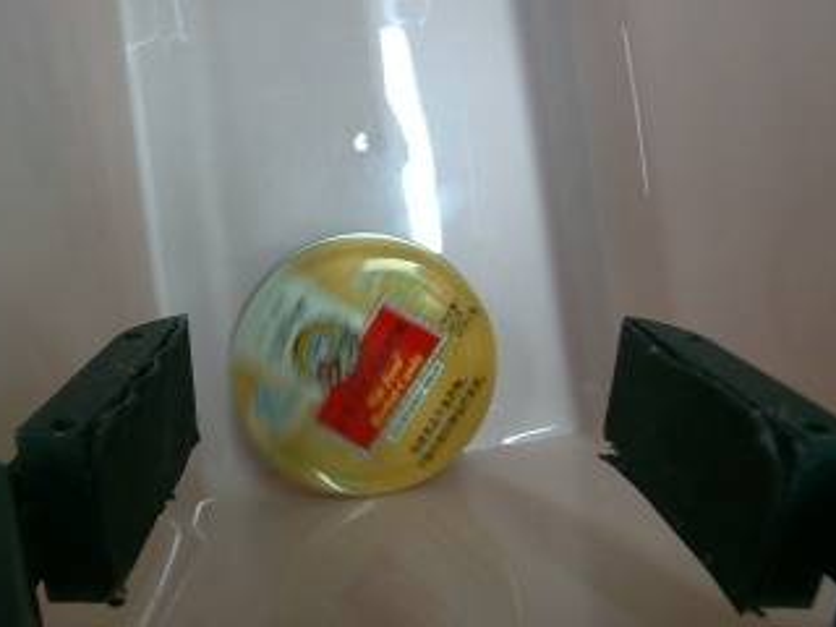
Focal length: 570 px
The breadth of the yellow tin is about 0.079 metres.
